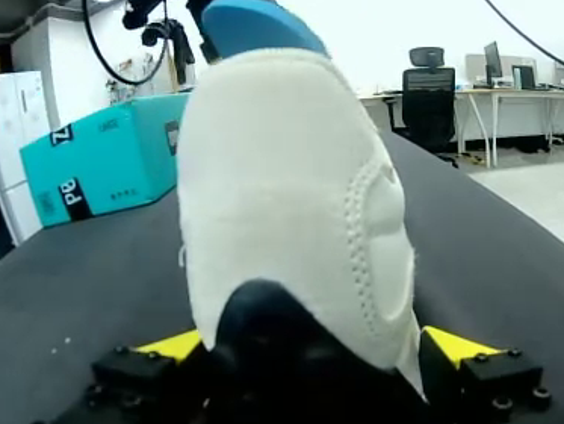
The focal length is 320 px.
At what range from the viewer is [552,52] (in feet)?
8.378

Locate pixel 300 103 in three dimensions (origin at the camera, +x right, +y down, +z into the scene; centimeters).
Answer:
(0.3, -2.1, 6.1)

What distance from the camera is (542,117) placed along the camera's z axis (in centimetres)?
280.6

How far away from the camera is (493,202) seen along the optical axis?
0.798ft

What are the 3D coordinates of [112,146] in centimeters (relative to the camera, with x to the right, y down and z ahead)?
(-25.1, -9.7, 41.6)

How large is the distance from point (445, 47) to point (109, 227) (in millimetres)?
3605

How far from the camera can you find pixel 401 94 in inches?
98.13

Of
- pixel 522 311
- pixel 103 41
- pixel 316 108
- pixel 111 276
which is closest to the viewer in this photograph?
pixel 316 108

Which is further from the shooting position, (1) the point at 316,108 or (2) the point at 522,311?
(2) the point at 522,311

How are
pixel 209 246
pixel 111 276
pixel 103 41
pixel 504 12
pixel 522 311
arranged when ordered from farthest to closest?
pixel 103 41
pixel 504 12
pixel 111 276
pixel 522 311
pixel 209 246

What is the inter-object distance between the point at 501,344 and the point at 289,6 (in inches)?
136.60

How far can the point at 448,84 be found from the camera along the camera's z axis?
2116mm

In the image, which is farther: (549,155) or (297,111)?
(549,155)

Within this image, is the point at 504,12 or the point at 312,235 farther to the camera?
the point at 504,12

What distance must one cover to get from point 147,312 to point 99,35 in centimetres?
434.4

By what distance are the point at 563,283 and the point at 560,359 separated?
0.199 feet

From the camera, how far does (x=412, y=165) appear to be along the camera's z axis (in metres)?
0.388

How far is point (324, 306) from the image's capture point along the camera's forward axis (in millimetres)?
75

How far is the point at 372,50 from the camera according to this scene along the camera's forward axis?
2.903 metres

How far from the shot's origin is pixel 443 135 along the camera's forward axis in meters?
2.348

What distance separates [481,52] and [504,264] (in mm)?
3819

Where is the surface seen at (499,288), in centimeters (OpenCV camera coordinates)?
(11.8, 4.2, 14.1)
